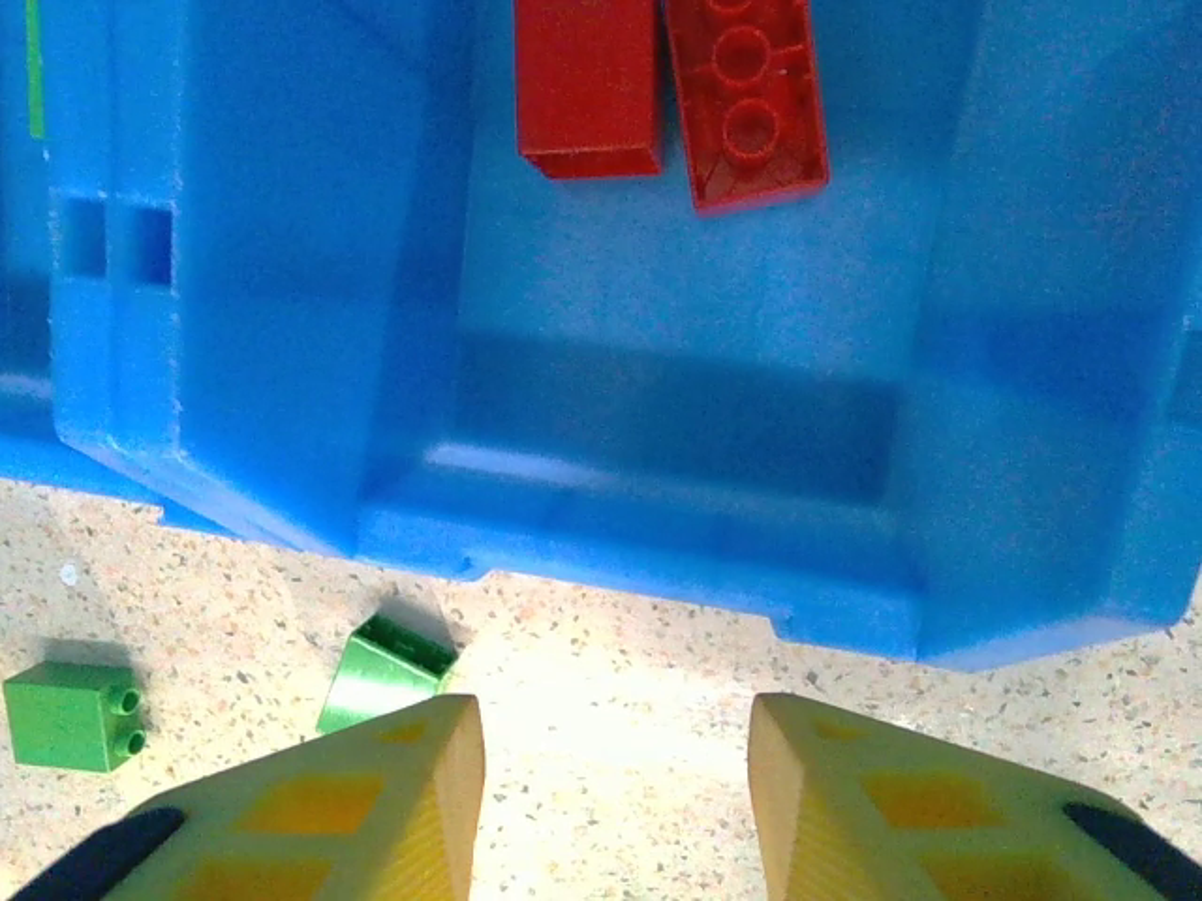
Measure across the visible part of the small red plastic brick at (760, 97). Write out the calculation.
Real size ≈ 3.1 cm
Edges: (681, 107), (817, 90)
Size in the image = √((817 − 681)² + (107 − 90)²) = 137 px
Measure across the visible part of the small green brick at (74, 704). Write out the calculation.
Real size ≈ 3.5 cm
Edges: (74, 665), (74, 768)
Size in the image = 768 − 665 = 103 px
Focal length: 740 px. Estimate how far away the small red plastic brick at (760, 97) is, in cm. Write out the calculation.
Distance from the camera = focal length × real size ÷ size in the image = 740 × 3.1 ÷ 137 = 16.7 cm
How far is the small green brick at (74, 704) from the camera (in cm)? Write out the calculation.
Distance from the camera = focal length × real size ÷ size in the image = 740 × 3.5 ÷ 103 = 25.1 cm
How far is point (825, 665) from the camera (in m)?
0.216
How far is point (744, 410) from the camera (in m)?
0.203
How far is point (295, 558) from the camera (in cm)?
24.0
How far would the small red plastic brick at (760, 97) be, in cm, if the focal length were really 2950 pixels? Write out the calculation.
Distance from the camera = focal length × real size ÷ size in the image = 2950 × 3.1 ÷ 137 = 66.8 cm
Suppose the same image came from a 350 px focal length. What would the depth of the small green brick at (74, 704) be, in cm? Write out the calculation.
Distance from the camera = focal length × real size ÷ size in the image = 350 × 3.5 ÷ 103 = 11.9 cm
